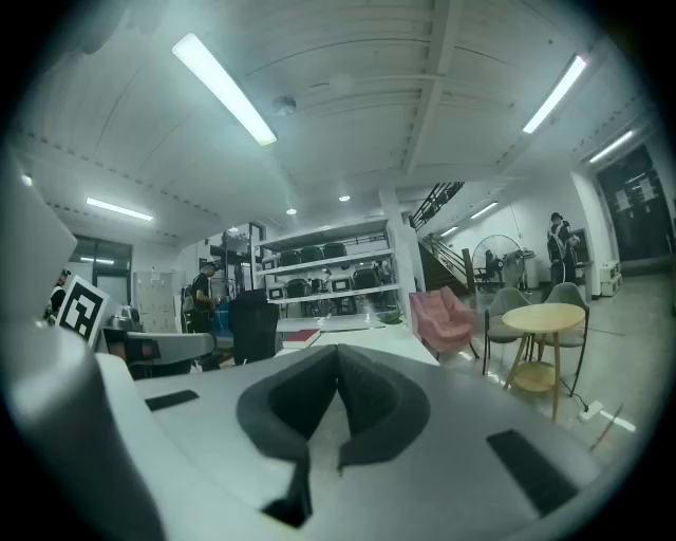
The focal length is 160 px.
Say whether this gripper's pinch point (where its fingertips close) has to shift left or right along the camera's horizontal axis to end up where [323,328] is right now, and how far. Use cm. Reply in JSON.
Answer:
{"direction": "left", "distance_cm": 15.3}

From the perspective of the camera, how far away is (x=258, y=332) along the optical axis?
1.227m

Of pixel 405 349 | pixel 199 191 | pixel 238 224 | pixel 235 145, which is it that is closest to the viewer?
pixel 405 349

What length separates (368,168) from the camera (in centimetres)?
227.7

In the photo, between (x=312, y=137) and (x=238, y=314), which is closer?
(x=238, y=314)

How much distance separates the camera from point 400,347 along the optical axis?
0.722 metres

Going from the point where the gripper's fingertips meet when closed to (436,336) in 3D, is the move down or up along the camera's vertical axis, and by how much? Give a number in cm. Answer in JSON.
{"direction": "down", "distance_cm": 68.7}

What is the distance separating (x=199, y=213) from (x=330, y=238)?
8.506 ft

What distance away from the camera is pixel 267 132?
42.72 inches

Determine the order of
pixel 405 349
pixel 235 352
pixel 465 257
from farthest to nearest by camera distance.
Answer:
pixel 465 257 → pixel 235 352 → pixel 405 349

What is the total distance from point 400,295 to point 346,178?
6.768 ft

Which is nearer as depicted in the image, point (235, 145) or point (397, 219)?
point (235, 145)

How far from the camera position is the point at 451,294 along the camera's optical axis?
182.4 centimetres

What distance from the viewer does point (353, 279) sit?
6.422 ft

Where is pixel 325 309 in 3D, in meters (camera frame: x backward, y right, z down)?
(-5.147, -0.358, 1.371)

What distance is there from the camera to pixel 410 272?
2087 mm

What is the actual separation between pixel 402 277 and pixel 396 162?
5.919 ft

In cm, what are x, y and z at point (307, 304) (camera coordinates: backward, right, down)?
(-508.4, -94.4, 122.0)

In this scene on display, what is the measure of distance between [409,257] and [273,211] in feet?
8.217

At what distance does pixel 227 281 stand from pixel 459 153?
7.116 metres

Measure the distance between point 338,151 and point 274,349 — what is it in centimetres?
242.2

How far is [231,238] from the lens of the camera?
5650mm

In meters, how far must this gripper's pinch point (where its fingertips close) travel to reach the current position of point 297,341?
0.900

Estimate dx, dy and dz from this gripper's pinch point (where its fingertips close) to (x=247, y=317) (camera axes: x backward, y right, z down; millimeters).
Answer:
(-1172, -789, 393)

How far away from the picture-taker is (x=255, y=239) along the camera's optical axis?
717.6 centimetres

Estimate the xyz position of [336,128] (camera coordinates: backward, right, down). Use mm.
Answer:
(-1491, -2, -1618)

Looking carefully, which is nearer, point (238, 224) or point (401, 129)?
point (401, 129)
